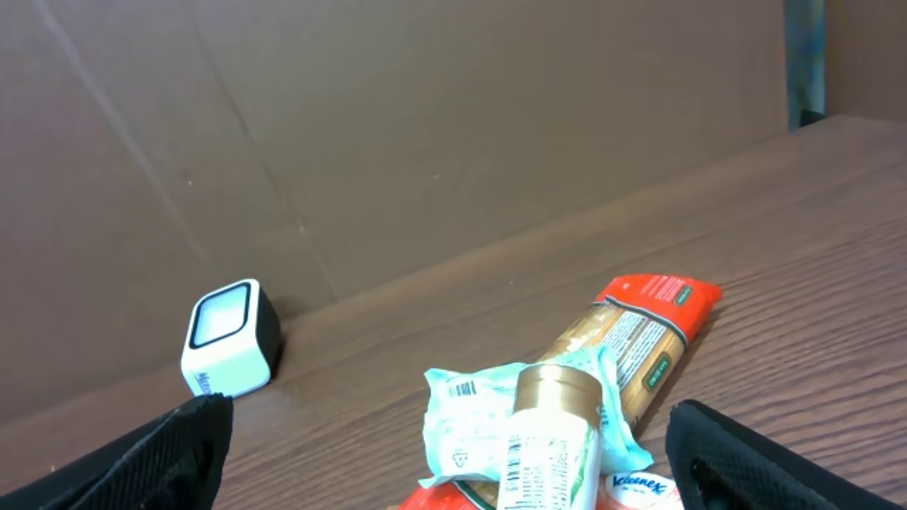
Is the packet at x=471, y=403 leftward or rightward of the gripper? right
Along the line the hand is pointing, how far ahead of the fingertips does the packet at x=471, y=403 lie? around 15.2 centimeters
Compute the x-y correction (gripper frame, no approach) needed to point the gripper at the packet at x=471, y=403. 1.3 centimeters right and 13.5 centimeters down
